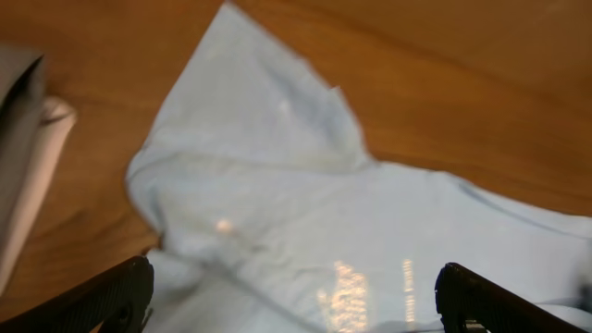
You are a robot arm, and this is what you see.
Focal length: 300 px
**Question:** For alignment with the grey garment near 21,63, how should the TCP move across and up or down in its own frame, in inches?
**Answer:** 6.1 inches left / 2.0 inches up

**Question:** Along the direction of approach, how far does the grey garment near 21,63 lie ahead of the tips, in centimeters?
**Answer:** ~10.7 centimeters

